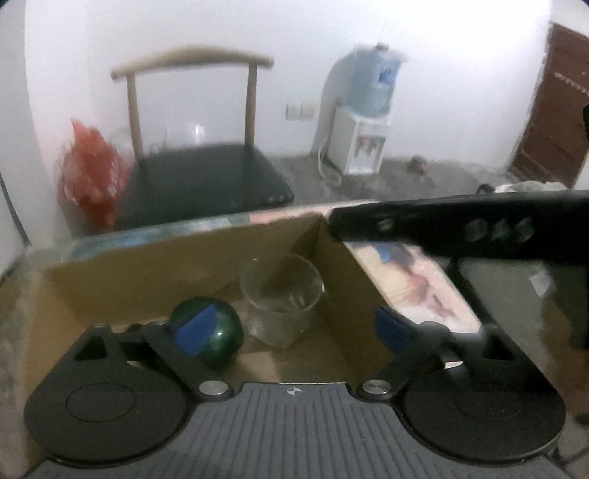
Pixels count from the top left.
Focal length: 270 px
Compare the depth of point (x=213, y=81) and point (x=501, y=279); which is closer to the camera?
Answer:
point (x=501, y=279)
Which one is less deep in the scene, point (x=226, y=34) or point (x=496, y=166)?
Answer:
point (x=226, y=34)
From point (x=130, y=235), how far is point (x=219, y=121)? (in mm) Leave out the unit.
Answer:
1227
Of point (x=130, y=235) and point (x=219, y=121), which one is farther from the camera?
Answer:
point (x=219, y=121)
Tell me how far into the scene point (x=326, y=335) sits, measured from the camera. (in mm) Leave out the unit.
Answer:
306
